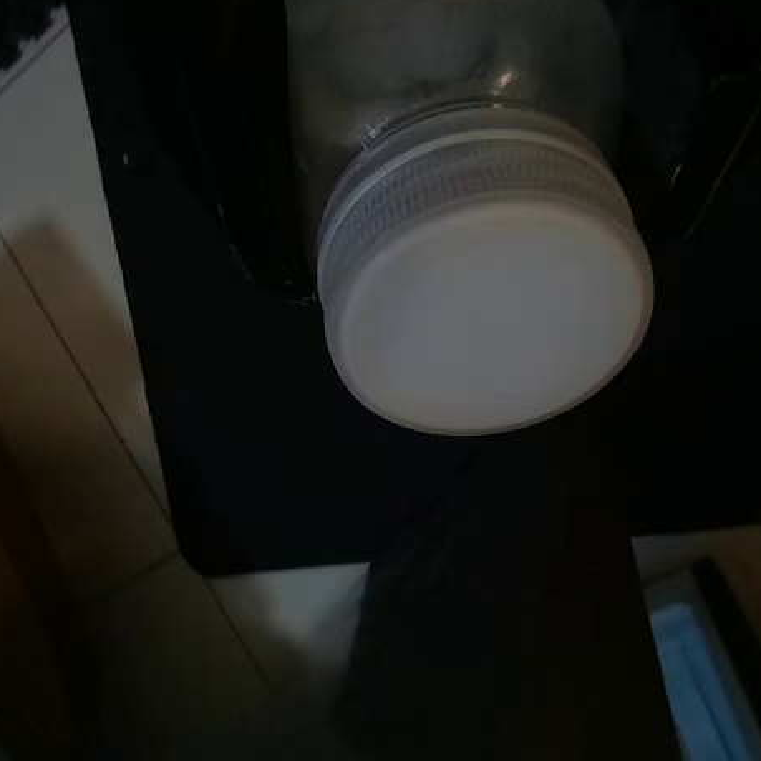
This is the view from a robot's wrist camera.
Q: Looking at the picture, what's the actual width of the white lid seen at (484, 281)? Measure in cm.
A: That'd be about 3 cm.
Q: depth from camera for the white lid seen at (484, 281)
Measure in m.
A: Roughly 0.06 m from the viewpoint.
